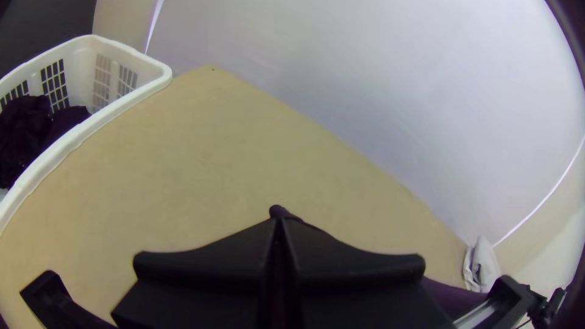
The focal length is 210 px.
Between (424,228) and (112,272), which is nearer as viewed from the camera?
(112,272)

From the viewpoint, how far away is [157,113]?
0.265m

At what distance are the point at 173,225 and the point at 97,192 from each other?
0.095m

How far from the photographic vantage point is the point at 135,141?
22.0cm

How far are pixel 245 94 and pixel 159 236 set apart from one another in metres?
0.323

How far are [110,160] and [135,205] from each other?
0.068 m

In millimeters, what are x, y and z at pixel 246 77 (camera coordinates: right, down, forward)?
(-90, -264, 564)

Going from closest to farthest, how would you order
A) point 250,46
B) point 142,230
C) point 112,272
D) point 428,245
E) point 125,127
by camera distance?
point 112,272, point 142,230, point 125,127, point 428,245, point 250,46

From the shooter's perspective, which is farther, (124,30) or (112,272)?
(124,30)

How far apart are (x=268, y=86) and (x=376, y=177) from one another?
1.235 ft

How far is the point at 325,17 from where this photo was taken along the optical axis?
413 mm

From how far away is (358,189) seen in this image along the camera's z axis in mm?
374

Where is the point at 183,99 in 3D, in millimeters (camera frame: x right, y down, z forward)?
(-156, -114, 311)

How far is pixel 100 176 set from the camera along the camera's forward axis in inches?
6.64

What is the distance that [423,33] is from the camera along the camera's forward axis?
0.347 meters

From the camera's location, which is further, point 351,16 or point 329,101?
point 329,101

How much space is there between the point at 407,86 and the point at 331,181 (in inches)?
14.21

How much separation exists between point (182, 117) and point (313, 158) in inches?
8.99

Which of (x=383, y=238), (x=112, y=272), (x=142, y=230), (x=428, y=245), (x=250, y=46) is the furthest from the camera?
(x=250, y=46)

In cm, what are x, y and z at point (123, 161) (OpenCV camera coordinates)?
(-17.8, -0.8, 19.5)

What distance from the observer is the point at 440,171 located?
0.545 meters

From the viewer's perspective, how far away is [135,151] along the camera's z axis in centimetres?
21.2

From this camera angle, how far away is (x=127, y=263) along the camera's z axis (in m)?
0.138
